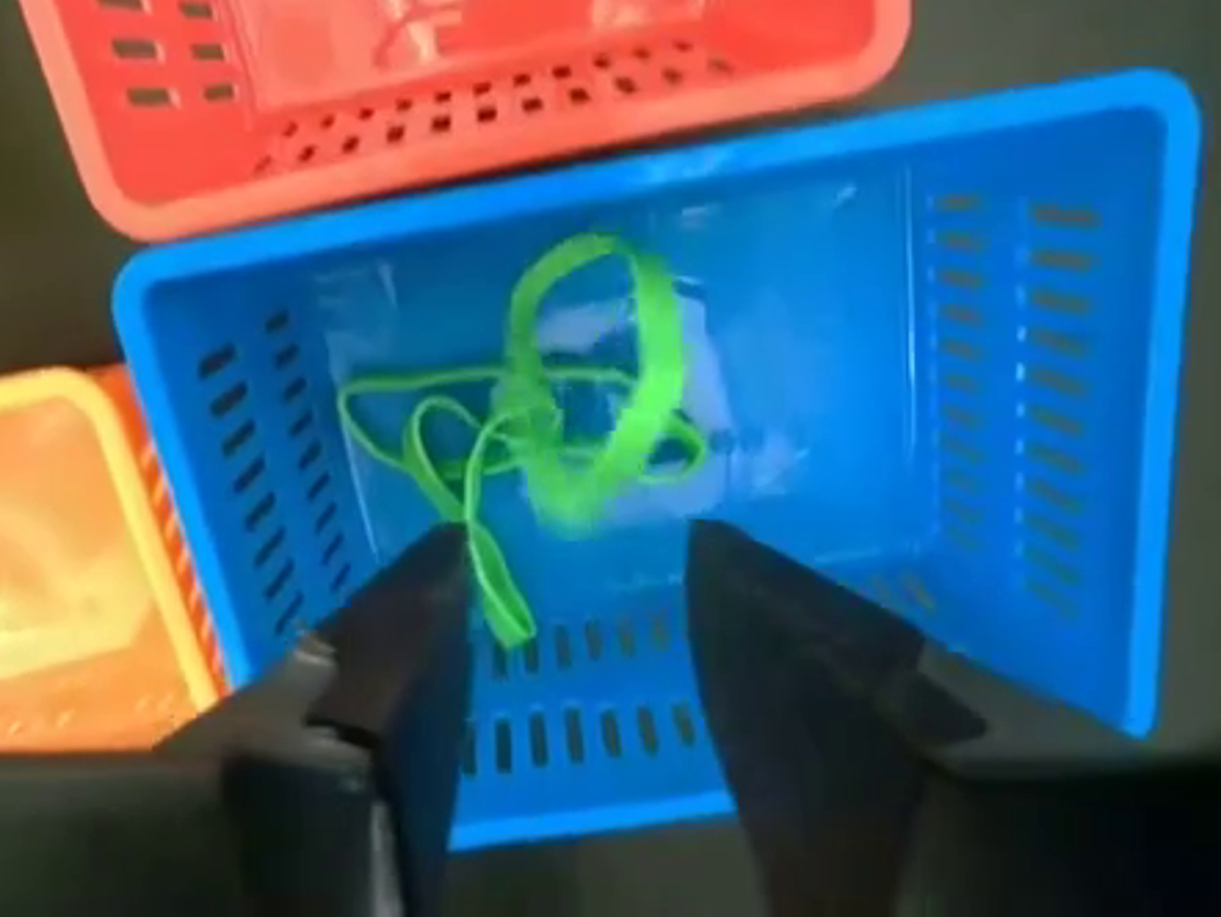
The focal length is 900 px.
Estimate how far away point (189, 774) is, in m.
0.035
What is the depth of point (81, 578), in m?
0.208
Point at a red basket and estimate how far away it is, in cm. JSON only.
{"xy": [296, 64], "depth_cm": 17.1}
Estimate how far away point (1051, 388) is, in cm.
15.5
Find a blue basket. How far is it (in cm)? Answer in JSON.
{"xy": [929, 255], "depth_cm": 17.8}
